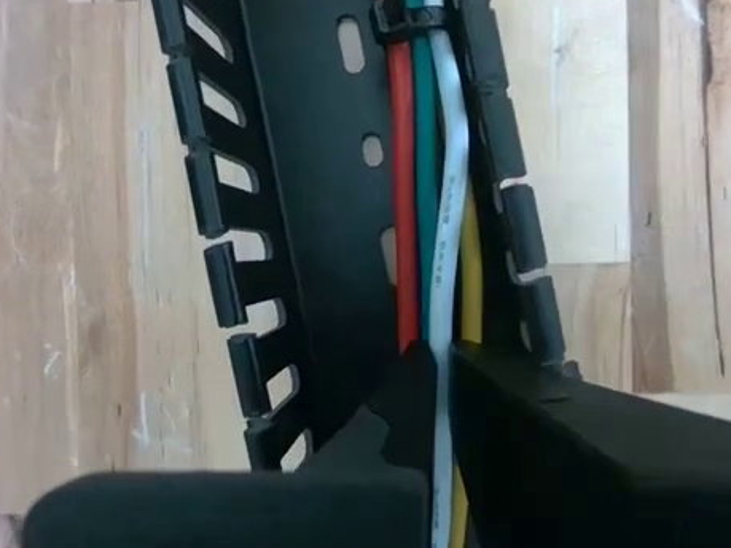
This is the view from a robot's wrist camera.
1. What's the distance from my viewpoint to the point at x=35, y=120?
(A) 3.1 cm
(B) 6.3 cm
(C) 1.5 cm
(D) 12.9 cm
D
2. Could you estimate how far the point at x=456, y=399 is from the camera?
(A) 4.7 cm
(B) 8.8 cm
B
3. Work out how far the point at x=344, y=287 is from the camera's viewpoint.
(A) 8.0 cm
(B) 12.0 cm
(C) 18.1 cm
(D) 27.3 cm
B
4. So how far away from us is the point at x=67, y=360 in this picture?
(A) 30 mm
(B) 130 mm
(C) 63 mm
B
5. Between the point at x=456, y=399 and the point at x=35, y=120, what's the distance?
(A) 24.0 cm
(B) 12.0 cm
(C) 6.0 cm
B
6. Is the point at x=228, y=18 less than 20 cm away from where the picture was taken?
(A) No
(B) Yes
B
